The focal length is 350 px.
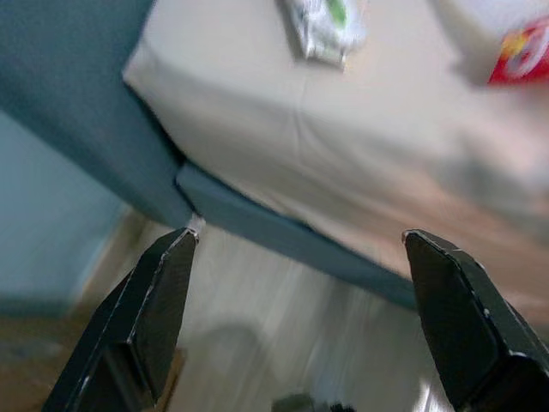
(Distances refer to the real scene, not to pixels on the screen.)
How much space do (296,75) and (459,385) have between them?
10.08 inches

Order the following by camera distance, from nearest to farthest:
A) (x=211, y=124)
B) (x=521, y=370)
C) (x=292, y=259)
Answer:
(x=521, y=370) < (x=211, y=124) < (x=292, y=259)

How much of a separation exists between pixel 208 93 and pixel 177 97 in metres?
0.038

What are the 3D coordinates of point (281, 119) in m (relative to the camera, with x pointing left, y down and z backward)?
(-0.004, -0.068, -0.281)

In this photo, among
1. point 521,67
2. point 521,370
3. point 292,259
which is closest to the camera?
point 521,370

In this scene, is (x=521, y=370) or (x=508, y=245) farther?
(x=508, y=245)

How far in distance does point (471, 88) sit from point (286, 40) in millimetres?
155

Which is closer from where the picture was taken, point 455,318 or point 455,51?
point 455,318

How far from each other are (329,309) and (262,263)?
5.63 inches

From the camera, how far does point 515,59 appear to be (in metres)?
0.233

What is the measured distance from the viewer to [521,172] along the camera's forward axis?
222mm

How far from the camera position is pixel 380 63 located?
0.275 meters

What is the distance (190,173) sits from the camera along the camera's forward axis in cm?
43.6

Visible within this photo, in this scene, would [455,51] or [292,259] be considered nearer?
[455,51]

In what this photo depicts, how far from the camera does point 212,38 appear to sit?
0.321m

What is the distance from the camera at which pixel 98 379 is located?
62 mm

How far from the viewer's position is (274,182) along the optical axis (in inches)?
13.43

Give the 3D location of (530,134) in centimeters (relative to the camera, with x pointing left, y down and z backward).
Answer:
(-16.8, -4.6, -22.8)

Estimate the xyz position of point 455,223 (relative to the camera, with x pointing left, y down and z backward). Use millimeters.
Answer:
(-133, 14, -257)

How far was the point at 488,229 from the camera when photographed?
0.809 feet

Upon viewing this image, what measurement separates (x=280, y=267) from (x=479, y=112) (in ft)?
1.473

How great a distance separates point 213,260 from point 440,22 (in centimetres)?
50.7

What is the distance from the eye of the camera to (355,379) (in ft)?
1.828
